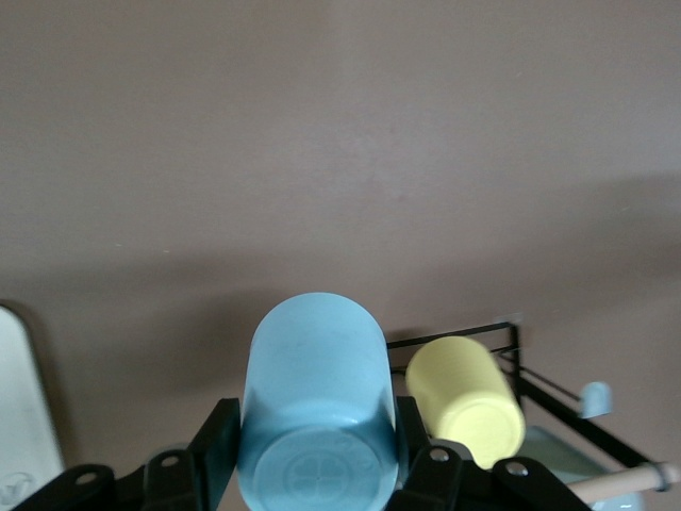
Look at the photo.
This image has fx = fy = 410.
Question: Locate a blue cup and estimate the distance from the camera (centimetres).
Answer: [318, 405], 13.5 centimetres

Question: What's the depth of pixel [103, 235] in this frame? Use a full sentence.
Answer: The range from the camera to pixel [103, 235] is 36.0 centimetres.

Question: Do you see a yellow cup anywhere? Reply YES or NO.
Answer: YES

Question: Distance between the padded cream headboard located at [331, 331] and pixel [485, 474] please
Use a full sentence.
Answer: I don't see a padded cream headboard.

Question: I'm wondering how far pixel [244, 477] is from pixel [332, 221]. Use a full sentence.
Answer: distance from pixel [332, 221] to pixel [244, 477] is roughly 28.7 centimetres

